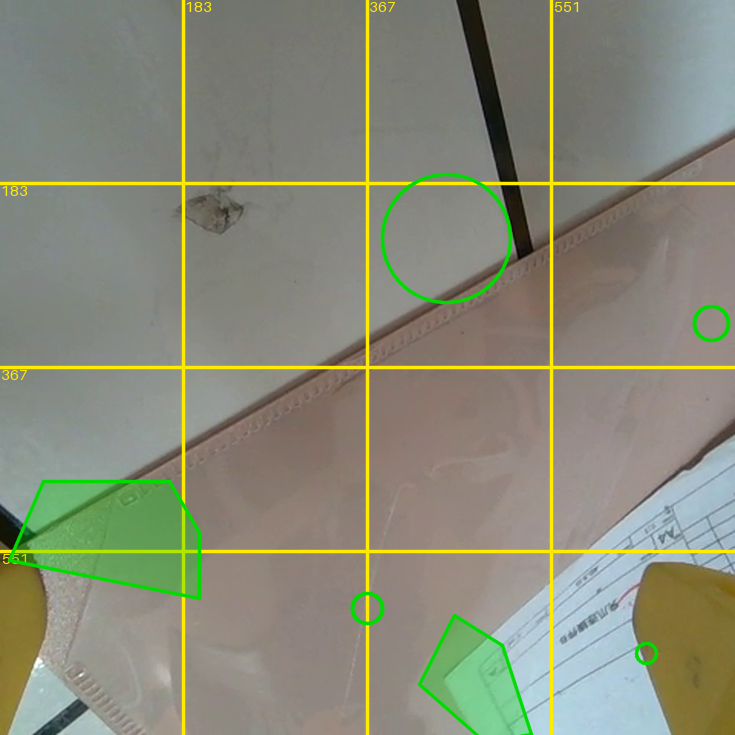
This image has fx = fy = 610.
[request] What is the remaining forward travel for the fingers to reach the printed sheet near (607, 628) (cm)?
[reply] Approximately 7.7 centimetres.
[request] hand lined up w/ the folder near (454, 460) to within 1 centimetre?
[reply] No.
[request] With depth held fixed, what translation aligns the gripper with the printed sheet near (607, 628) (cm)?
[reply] 9.4 centimetres right / 9.8 centimetres down.
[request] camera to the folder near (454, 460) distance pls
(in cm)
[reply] Approximately 13.3 centimetres.
